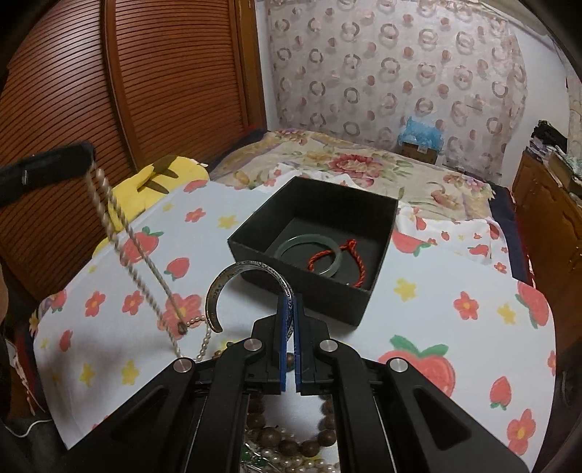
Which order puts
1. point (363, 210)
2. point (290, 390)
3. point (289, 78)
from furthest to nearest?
point (289, 78) > point (363, 210) > point (290, 390)

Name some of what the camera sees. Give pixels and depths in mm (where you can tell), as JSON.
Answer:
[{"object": "silver cuff bangle", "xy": [233, 271]}, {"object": "black open box", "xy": [327, 214], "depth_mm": 270}, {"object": "red cord bracelet", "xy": [351, 260]}, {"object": "slatted wooden door", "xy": [146, 72]}, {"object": "green bangle", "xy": [291, 245]}, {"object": "strawberry-print sheet", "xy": [437, 291], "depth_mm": 196}]

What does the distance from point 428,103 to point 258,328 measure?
2028mm

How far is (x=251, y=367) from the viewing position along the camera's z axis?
7.0cm

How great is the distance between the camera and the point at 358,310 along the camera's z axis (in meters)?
0.162

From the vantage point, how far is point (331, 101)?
168.8 centimetres

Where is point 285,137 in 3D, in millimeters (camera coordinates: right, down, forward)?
(-27, -641, 1230)

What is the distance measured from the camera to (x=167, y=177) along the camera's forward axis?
608mm

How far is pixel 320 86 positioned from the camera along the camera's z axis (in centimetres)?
163.2

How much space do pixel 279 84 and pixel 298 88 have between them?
0.216 metres

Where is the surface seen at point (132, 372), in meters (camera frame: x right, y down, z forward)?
(-0.155, 0.125, 0.154)

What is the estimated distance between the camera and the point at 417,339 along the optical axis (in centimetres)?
16.5

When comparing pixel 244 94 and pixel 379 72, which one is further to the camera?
pixel 379 72

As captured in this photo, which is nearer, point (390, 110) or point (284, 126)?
point (390, 110)

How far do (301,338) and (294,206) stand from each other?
217 mm

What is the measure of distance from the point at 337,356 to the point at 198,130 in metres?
1.125

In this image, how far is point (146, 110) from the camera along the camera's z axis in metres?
0.632

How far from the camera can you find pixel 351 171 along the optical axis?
984 millimetres
